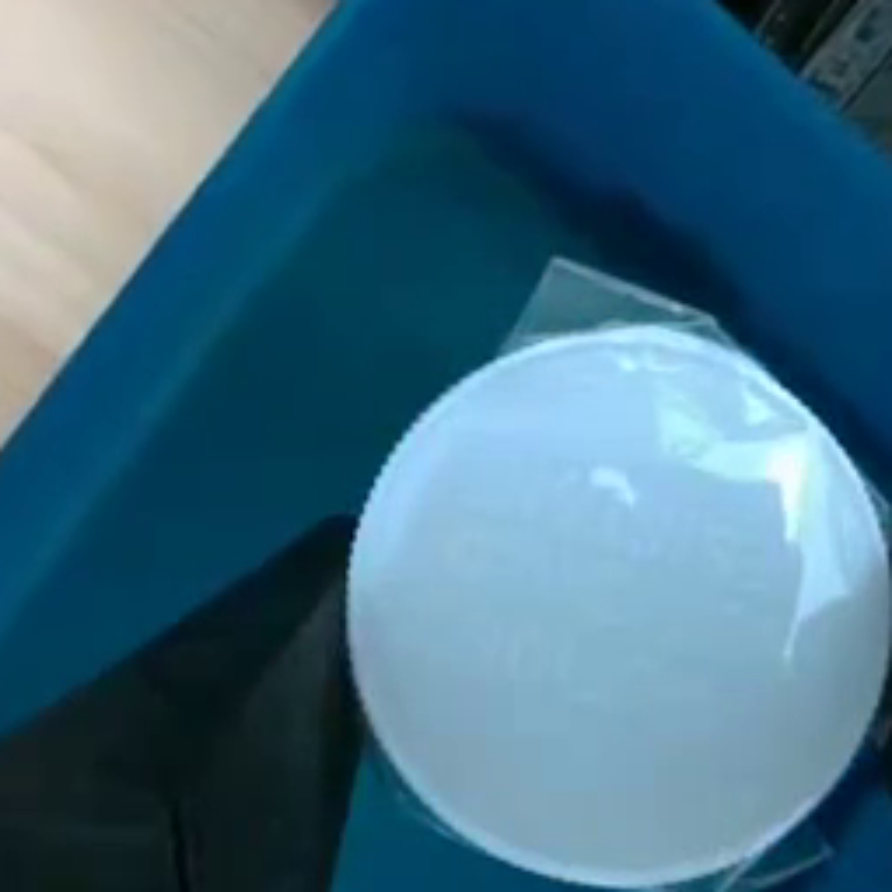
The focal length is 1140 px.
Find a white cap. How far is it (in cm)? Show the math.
Pixel: (620, 568)
Endpoints: (424, 415), (814, 806)
Span in pixels = sqrt((814 - 424)**2 + (806 - 415)**2) = 552 px
Physical span ~ 4.6 cm
Distance from the camera = focal length * physical span / span in pixels = 1140 * 4.6 / 552 = 9.5 cm
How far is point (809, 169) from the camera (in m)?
0.10
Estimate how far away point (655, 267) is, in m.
0.15
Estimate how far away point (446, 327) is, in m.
0.16
